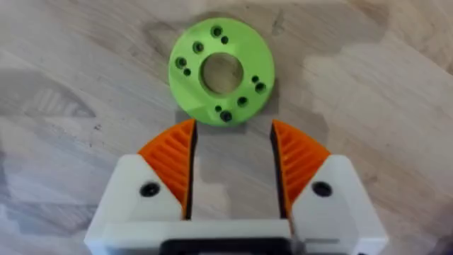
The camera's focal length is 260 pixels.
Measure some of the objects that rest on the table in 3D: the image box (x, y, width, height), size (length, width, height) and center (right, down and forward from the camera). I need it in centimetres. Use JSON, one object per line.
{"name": "green ring", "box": [168, 18, 107, 108], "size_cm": [8.8, 8.7, 1.9], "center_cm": [-0.4, -4.7, 22.6]}

